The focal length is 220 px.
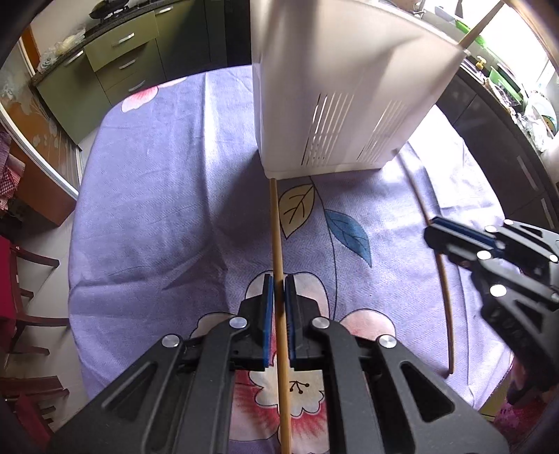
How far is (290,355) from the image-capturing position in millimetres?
70

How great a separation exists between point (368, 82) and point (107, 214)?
24.9 centimetres

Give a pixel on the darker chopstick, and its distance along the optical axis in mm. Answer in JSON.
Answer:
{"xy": [444, 279], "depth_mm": 167}

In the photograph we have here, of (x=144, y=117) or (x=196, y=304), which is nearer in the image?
(x=196, y=304)

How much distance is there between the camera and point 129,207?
0.567 ft

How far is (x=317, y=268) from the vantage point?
0.542 ft

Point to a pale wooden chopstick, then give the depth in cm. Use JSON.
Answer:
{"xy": [275, 227], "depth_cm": 13.9}

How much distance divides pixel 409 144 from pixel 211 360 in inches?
11.69

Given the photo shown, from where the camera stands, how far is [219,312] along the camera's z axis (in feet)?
0.483

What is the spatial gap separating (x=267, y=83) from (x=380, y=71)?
66mm

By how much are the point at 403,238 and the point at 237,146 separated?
18.5 centimetres

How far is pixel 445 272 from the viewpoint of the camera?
0.554ft

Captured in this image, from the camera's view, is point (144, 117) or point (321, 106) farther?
point (144, 117)

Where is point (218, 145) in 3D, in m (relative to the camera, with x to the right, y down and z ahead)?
(-0.060, -0.085, 0.202)

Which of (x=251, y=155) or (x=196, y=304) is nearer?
(x=196, y=304)

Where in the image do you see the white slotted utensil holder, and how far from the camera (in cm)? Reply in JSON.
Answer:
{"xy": [336, 87], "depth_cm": 10.0}

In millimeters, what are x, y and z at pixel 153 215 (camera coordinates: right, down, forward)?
(-112, -12, 172)

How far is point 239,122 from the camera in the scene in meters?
0.216

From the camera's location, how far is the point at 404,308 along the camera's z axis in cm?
15.6

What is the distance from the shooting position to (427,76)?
0.086 m
